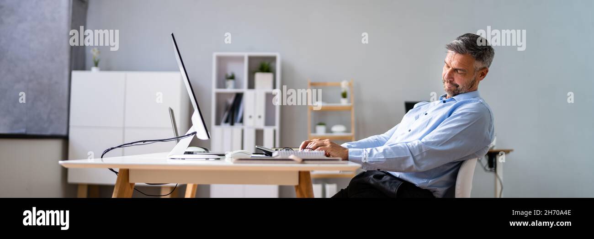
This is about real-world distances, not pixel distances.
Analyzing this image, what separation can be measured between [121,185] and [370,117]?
2979 mm

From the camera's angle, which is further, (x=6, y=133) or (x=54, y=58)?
(x=54, y=58)

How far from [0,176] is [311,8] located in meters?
3.02

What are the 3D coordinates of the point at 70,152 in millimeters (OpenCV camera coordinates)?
(-2056, 299, 3799)

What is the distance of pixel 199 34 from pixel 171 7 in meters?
0.41

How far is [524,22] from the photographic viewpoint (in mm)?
4125

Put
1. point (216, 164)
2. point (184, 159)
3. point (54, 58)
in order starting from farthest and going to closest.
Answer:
1. point (54, 58)
2. point (184, 159)
3. point (216, 164)

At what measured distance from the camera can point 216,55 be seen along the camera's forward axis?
154 inches

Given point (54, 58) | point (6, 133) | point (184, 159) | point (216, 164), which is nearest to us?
point (216, 164)

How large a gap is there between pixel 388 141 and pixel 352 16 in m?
2.44

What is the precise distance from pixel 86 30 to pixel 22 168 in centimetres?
152

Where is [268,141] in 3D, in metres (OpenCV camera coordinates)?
(-0.26, 0.20, 3.80)

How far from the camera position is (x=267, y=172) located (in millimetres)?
1376

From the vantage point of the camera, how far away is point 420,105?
6.58 feet

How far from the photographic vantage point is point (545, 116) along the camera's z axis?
162 inches

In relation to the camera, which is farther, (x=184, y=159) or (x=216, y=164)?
(x=184, y=159)

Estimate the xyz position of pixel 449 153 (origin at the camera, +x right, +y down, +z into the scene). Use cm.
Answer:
(56, 12, 152)

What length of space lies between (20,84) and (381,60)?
3214 millimetres

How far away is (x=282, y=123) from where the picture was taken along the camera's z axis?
4.12 meters

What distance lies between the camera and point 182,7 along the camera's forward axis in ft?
13.8

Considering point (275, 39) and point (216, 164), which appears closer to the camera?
point (216, 164)

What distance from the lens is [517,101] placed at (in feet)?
13.5

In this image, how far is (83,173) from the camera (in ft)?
12.5
